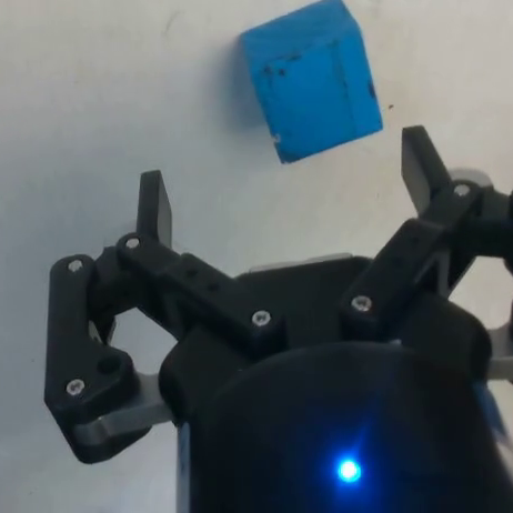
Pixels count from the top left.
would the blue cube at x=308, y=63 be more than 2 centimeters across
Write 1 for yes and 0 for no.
1
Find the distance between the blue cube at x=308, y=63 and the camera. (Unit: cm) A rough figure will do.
29
